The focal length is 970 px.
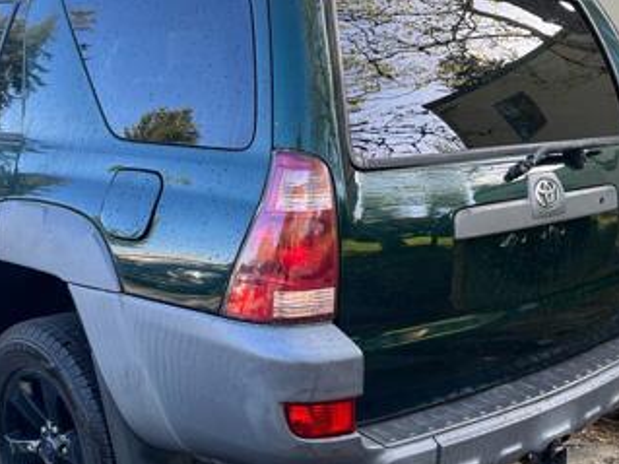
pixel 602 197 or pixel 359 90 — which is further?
pixel 602 197

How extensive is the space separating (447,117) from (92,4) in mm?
1178

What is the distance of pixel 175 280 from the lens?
99.8 inches

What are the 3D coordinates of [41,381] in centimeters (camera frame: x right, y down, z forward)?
(-87, 49, 309)

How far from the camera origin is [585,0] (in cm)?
351

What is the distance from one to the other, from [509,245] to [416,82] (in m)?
0.54

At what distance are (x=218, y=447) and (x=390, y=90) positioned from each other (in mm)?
1086

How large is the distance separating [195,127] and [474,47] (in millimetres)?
955

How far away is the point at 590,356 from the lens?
3.24m

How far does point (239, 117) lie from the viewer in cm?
254

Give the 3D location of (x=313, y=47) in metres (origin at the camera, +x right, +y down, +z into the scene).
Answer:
(0.01, -0.47, 2.49)

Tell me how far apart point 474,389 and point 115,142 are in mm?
1277

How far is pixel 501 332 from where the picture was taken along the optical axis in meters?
2.87

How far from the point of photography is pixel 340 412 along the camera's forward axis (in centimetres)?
241

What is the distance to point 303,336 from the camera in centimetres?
237

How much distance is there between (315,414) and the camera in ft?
7.81

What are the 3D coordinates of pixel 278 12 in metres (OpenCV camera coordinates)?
(-0.08, -0.56, 2.52)

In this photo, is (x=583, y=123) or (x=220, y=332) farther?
(x=583, y=123)

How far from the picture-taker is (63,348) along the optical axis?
115 inches

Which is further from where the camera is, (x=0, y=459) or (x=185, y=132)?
(x=0, y=459)

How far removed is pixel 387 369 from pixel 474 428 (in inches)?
12.1
